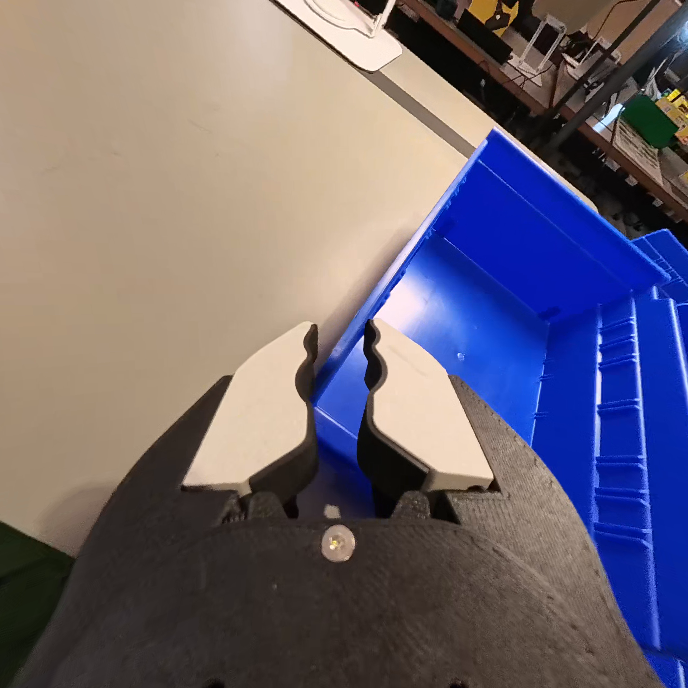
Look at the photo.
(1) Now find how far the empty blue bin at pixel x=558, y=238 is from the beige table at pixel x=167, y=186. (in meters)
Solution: 0.356 meters.
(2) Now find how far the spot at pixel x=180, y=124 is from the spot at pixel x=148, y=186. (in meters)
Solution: 0.081 meters.
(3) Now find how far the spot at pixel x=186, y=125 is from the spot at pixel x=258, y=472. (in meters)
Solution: 0.318 meters.
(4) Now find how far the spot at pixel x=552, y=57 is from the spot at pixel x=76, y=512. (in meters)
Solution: 2.543 meters.
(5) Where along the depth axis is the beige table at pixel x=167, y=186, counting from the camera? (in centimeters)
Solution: 22.7 centimeters.
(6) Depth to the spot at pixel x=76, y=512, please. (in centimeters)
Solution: 13.9 centimeters.
